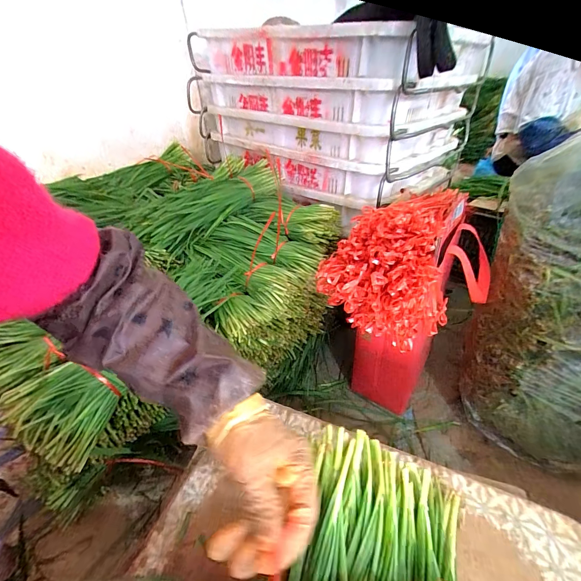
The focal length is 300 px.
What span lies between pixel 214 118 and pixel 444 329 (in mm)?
964

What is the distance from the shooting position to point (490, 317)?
594mm

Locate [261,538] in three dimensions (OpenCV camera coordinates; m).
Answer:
(-0.020, 0.173, 0.211)

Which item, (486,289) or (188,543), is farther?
(486,289)

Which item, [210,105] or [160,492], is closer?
[160,492]

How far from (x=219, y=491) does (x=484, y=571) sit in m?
0.280

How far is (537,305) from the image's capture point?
506 millimetres

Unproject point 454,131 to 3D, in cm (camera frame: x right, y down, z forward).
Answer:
(42.5, -41.3, 78.1)

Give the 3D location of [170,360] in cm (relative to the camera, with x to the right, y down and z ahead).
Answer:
(-10.9, 6.4, 27.4)

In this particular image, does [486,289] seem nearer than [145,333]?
No

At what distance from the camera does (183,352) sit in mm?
277

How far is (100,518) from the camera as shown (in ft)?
1.809

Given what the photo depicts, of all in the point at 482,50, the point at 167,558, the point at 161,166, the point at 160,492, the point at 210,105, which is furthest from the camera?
the point at 161,166

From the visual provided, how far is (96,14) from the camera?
88.3cm

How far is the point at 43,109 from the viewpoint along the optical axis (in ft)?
2.940

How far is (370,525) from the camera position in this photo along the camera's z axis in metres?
0.244

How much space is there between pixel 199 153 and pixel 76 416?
34.43 inches

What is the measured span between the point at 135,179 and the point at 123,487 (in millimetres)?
808

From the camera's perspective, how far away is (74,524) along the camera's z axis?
0.539 meters

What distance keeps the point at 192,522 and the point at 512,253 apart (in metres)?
0.643

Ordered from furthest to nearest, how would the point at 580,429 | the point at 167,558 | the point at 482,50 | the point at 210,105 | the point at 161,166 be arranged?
the point at 161,166
the point at 210,105
the point at 482,50
the point at 580,429
the point at 167,558

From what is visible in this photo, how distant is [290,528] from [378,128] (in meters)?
0.806

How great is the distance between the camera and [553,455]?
0.554m
